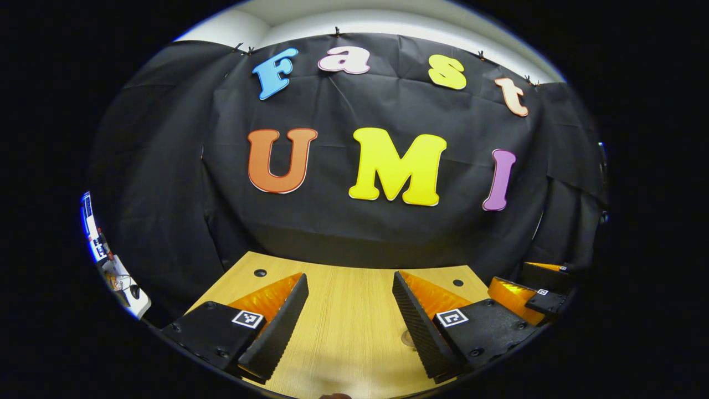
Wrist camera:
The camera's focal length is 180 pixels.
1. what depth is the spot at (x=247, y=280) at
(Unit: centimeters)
The depth is 37.7 cm.
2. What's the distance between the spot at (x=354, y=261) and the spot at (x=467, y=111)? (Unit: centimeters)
It comes to 54.3 cm.
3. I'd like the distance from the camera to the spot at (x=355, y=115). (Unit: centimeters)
Its depth is about 34.9 cm.
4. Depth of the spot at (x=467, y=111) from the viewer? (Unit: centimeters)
The depth is 30.9 cm.
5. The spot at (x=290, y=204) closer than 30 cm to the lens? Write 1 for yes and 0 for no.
0
